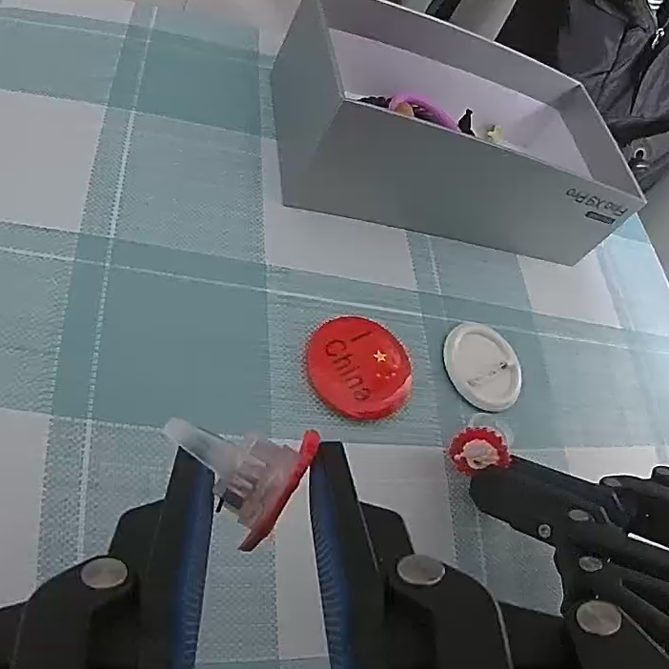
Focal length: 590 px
How wide is the red disc, for grasping purposes? around 4 centimeters
How much distance separates the camera from the grey cardboard box @ <546, 194>? around 25 centimeters
Depth estimate for the red disc, please. around 22 centimeters
